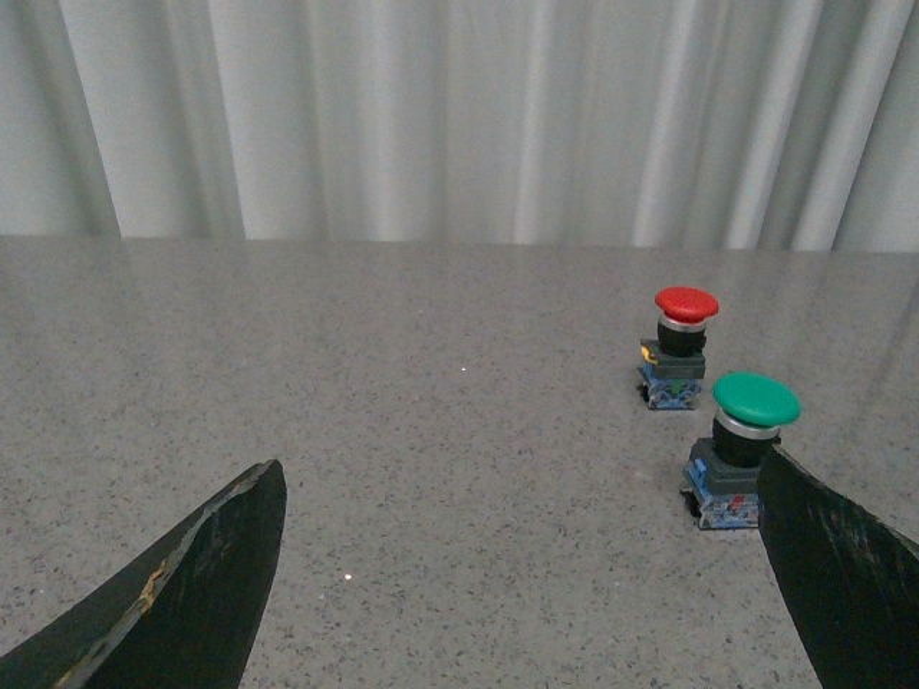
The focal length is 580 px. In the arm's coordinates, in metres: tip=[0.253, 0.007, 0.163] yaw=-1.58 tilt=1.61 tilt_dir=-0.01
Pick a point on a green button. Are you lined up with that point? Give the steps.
Green button: pixel (757, 401)
Spot straight below the gripper: below the image
Error right in the image ≈ 0.133 m
Error up in the image ≈ 0.146 m
Image right, in the arm's axes = (cos(yaw), sin(yaw)) = (cos(-1.58), sin(-1.58)) = (-0.009, -1.000)
Image up, in the arm's axes = (-sin(yaw), cos(yaw)) = (1.000, -0.009)
Move = error right × image right + error up × image up = 0.133 × (-0.009, -1.000) + 0.146 × (1.000, -0.009) = (0.145, -0.134) m
Goal = tip + move = (0.253, 0.007) + (0.145, -0.134) = (0.398, -0.127) m
Distance to move = √(0.145² + (-0.134)²) = 0.197 m
Lined up (within 0.02 m)? 0.197 ≥ 0.02, so no
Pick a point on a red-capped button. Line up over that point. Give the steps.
Red-capped button: pixel (684, 305)
Spot straight below the gripper: below the image
Error right in the image ≈ 0.133 m
Error up in the image ≈ 0.248 m
Image right, in the arm's axes = (cos(yaw), sin(yaw)) = (cos(-1.58), sin(-1.58)) = (-0.009, -1.000)
Image up, in the arm's axes = (-sin(yaw), cos(yaw)) = (1.000, -0.009)
Move = error right × image right + error up × image up = 0.133 × (-0.009, -1.000) + 0.248 × (1.000, -0.009) = (0.247, -0.135) m
Goal = tip + move = (0.253, 0.007) + (0.247, -0.135) = (0.500, -0.128) m
Distance to move = √(0.247² + (-0.135)²) = 0.281 m
Lined up to begin with (within 0.02 m)? 0.281 ≥ 0.02, so no
